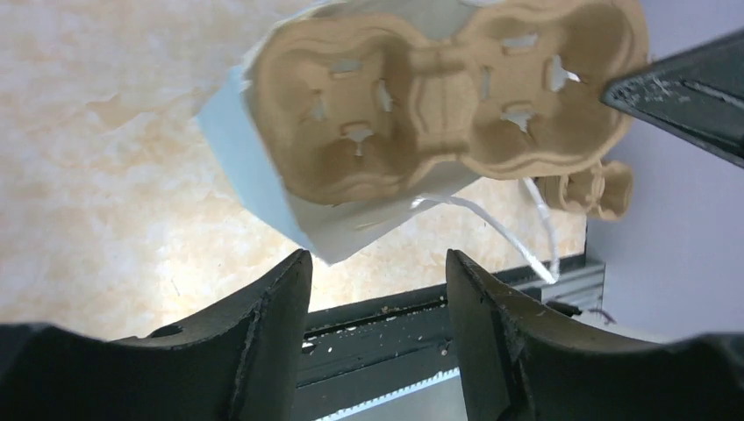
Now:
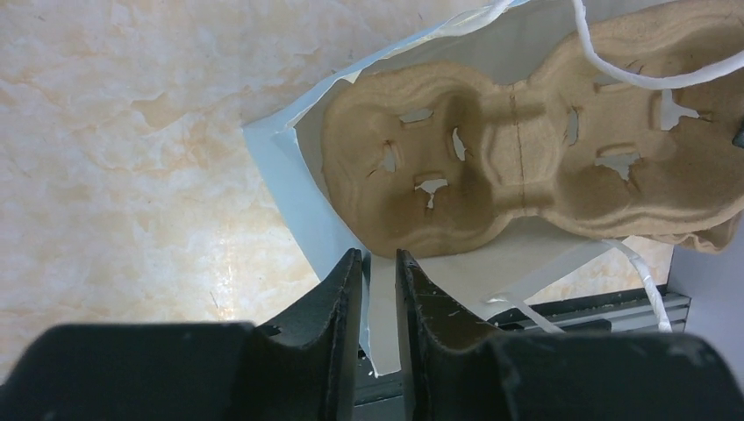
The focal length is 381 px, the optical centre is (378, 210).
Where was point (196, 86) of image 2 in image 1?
[148, 88]
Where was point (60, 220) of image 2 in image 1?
[17, 218]
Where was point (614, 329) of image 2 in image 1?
[544, 295]
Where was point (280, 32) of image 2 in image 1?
[225, 39]
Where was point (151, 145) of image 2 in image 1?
[107, 143]
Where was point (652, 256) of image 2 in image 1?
[569, 228]
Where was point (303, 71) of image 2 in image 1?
hidden
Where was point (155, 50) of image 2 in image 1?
[107, 55]
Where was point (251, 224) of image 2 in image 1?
[208, 214]
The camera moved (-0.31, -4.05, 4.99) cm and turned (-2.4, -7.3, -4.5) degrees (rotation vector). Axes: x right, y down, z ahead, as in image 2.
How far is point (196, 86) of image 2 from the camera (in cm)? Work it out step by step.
In image 1: (148, 88)
Lens distortion: small
Without the rotation = (148, 88) rotated by (2.4, 7.3, 4.5) degrees = (217, 63)
Parallax in y = 63 - 86 = -23 px
Pixels from centre = 63 - 210 = -147 px
Depth = (focal length * move down - pixels from centre * move ahead) / parallax = (381 * (-4.05) - (-147) * 4.99) / (-23) = (-1543.05 - (-733.53)) / (-23) = -809.52 / (-23) = 35.2 cm
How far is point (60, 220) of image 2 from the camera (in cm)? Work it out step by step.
In image 1: (17, 218)
Lens distortion: small
Without the rotation = (17, 218) rotated by (2.4, 7.3, 4.5) degrees = (100, 178)
Parallax in y = 178 - 220 = -42 px
Pixels from centre = 178 - 210 = -32 px
Depth = (focal length * move down - pixels from centre * move ahead) / parallax = (381 * (-4.05) - (-32) * 4.99) / (-42) = (-1543.05 - (-159.68)) / (-42) = -1383.37 / (-42) = 32.9 cm
